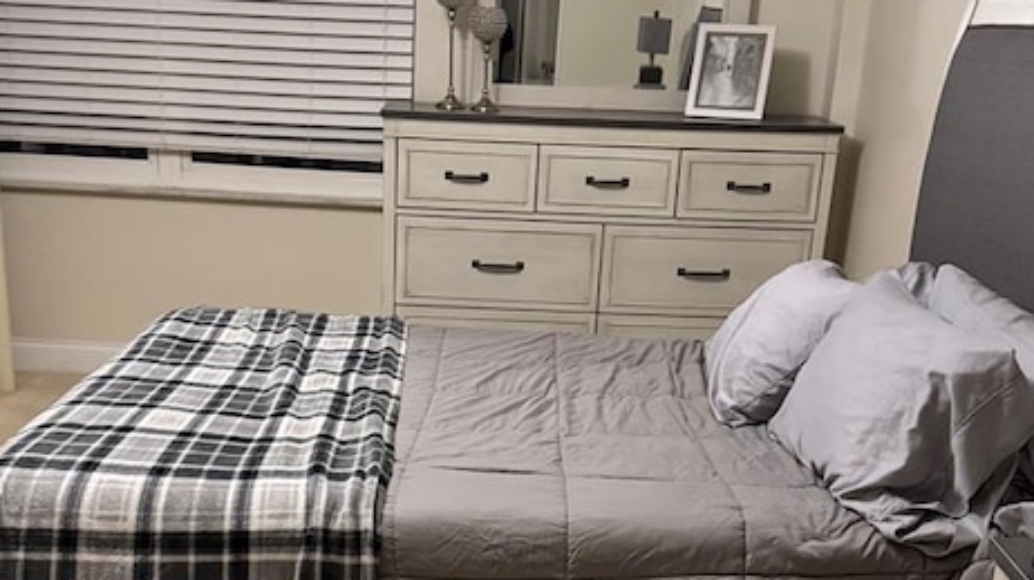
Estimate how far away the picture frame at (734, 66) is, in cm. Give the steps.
Edge pixels: (729, 23), (729, 121)
Physical size ≈ 32.4 cm
Apparent size = 121 - 23 = 98 px
Focal length ≈ 1310 px
Distance from the camera = focal length * physical size / apparent size = 1310 * 32.4 / 98 = 433.1 cm
